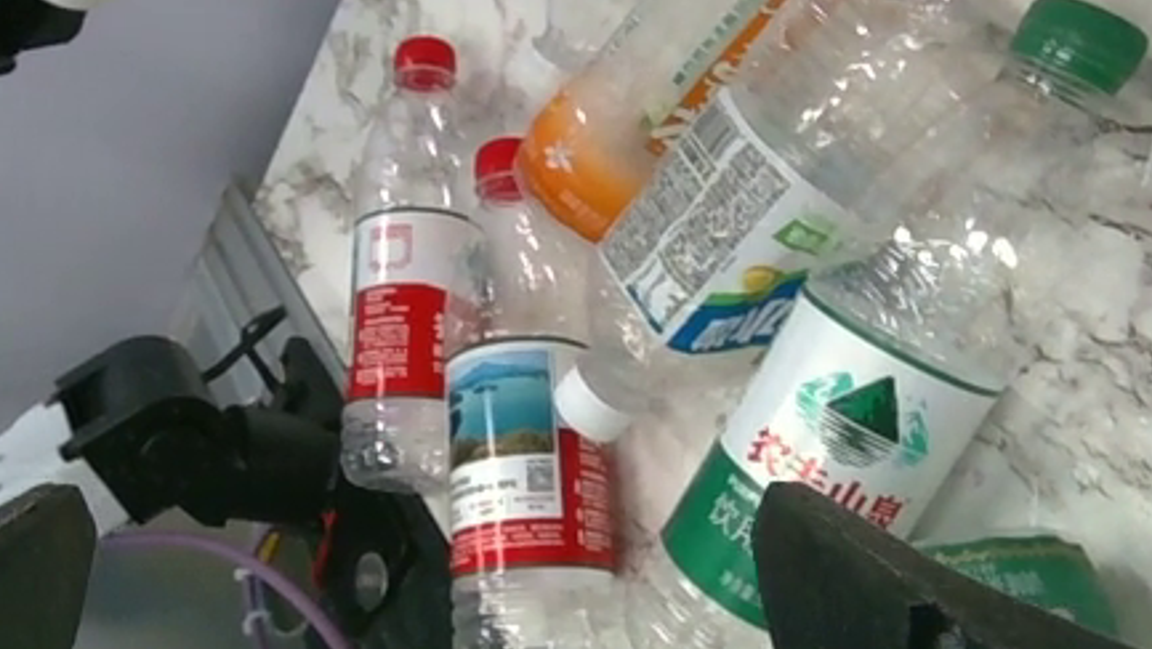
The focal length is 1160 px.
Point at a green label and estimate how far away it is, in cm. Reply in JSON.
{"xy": [706, 533], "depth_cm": 34.4}
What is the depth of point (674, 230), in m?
0.375
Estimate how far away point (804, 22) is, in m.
0.349
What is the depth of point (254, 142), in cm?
83.7
